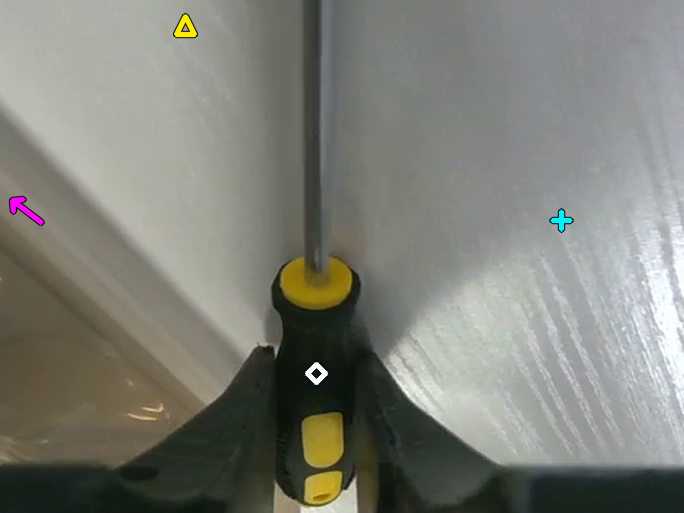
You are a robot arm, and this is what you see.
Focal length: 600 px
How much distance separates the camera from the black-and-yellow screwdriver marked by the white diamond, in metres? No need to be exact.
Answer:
0.12
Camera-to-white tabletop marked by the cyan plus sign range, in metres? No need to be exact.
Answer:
0.10
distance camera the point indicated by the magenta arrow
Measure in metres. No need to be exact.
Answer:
0.14
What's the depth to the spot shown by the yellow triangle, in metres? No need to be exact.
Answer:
0.09
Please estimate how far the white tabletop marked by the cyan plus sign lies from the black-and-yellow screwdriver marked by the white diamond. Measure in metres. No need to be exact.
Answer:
0.06
